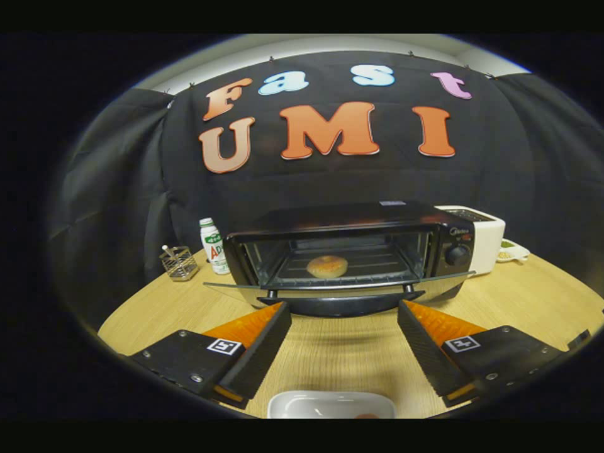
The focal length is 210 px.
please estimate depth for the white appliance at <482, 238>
~30.6 cm
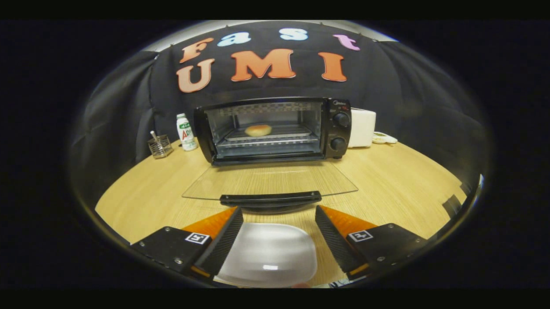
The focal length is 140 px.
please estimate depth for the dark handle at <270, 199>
~19.4 cm
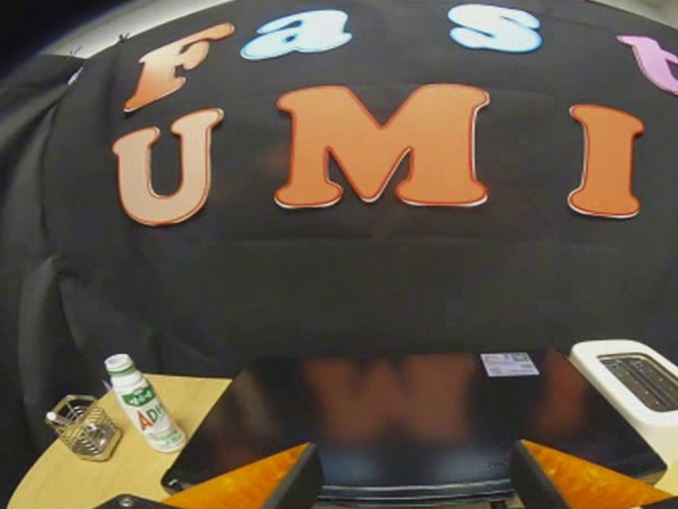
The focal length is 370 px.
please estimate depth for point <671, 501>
~4.4 cm
